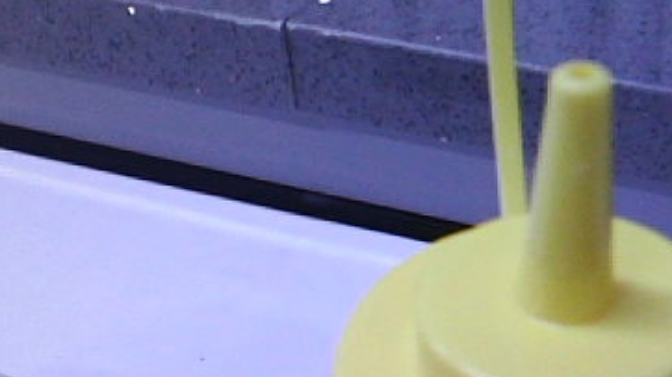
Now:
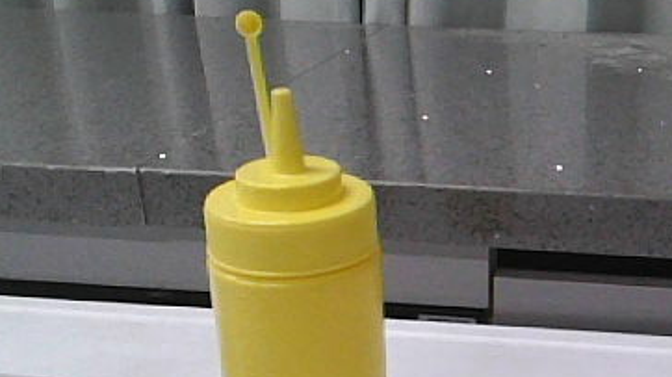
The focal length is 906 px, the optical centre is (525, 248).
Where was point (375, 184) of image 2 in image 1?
[656, 92]
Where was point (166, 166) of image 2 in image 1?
[327, 20]
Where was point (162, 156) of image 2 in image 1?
[324, 1]
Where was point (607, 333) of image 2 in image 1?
out of view
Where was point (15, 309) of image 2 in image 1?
[128, 199]
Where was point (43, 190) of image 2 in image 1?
[153, 40]
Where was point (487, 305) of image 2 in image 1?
out of view
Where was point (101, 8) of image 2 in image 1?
out of view
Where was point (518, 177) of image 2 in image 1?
out of view
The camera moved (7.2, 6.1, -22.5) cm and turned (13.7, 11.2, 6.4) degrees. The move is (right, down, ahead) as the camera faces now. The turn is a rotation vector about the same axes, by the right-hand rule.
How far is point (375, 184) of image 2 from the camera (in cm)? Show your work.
Same point in image 1: (656, 92)
Lens distortion: small
Without the rotation = (656, 92) rotated by (-13.7, -11.2, -6.4) degrees = (471, 307)
Shift in y = 307 - 184 = 123 px
Pixels from centre = 307 - 248 = 59 px
Depth = (focal length × move down - pixels from centre × move ahead) / shift = (906 × 6.1 - 59 × (-22.5)) / 123 = (5526.6 - (-1327.5)) / 123 = 6854.1 / 123 = 55.7 cm
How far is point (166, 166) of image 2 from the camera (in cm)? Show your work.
Same point in image 1: (327, 20)
Lens distortion: small
Without the rotation = (327, 20) rotated by (-13.7, -11.2, -6.4) degrees = (125, 268)
Shift in y = 268 - 166 = 102 px
Pixels from centre = 268 - 248 = 20 px
Depth = (focal length × move down - pixels from centre × move ahead) / shift = (906 × 6.1 - 20 × (-22.5)) / 102 = (5526.6 - (-450)) / 102 = 5976.6 / 102 = 58.6 cm
